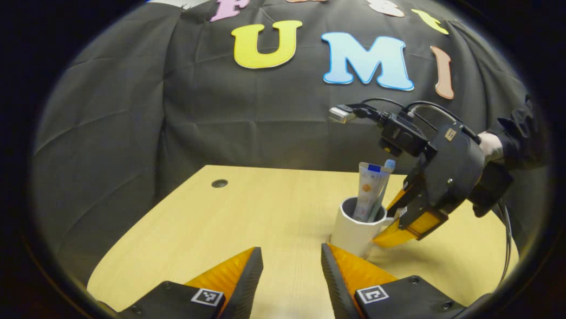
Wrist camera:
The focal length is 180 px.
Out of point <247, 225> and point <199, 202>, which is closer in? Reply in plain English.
Point <247, 225> is nearer the lens.
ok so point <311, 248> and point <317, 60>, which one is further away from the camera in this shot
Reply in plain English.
It's point <317, 60>.
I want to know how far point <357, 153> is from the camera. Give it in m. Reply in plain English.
Maybe 0.714 m.
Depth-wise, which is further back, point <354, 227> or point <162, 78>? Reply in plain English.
I'd go with point <162, 78>.
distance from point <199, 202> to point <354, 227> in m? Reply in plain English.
Somewhere around 0.448 m.
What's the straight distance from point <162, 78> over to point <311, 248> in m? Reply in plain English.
I get 1.200 m.
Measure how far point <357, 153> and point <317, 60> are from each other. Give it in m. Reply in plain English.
Roughly 0.513 m.
